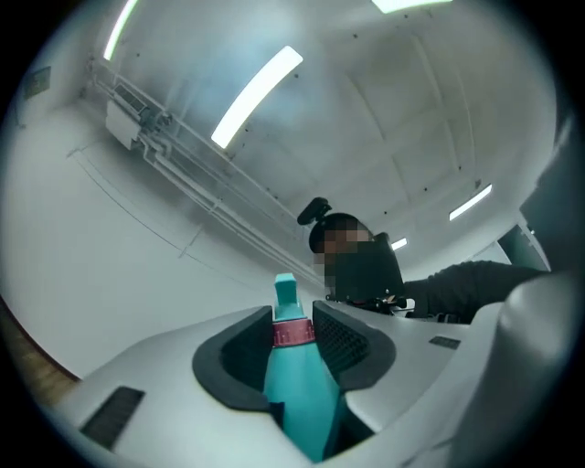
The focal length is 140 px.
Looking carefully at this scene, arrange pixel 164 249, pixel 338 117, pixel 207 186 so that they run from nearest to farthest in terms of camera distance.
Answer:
pixel 164 249, pixel 338 117, pixel 207 186

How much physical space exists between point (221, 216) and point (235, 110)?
1.80m

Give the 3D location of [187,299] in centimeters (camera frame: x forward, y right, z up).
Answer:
(183.8, -174.6, -112.6)

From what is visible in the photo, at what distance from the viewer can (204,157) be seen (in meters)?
2.61

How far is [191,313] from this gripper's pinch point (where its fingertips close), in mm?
2687

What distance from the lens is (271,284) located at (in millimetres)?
3353

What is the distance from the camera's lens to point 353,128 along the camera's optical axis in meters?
2.35

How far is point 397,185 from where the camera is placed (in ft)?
10.28

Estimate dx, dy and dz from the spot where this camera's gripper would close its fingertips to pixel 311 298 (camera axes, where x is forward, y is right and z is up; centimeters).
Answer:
(401.9, 57.7, -207.3)

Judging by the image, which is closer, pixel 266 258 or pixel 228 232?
pixel 228 232

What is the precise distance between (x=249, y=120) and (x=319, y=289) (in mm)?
5258

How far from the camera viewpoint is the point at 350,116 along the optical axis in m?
2.18

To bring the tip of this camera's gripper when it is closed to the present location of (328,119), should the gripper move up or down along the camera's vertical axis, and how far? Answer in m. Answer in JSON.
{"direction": "up", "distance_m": 2.313}

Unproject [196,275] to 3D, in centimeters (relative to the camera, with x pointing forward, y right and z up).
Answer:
(213.3, -174.3, -79.0)

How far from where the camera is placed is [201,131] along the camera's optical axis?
220.0 cm

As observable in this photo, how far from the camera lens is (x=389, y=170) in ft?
9.53

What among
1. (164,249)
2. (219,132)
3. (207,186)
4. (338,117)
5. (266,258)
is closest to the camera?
(219,132)

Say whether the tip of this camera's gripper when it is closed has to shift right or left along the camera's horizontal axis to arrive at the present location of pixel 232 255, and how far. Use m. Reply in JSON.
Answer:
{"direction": "left", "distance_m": 1.350}

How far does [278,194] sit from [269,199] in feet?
0.95

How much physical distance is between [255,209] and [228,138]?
225.0 centimetres

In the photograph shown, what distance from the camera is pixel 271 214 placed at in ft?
12.79

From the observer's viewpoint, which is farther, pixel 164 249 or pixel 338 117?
pixel 338 117

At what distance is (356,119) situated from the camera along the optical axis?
220.7 cm

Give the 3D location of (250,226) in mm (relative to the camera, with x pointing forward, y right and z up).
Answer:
(2778, -865, 116)

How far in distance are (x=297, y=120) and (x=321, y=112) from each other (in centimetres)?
49.3

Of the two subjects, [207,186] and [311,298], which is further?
[311,298]

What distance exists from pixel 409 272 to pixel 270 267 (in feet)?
18.91
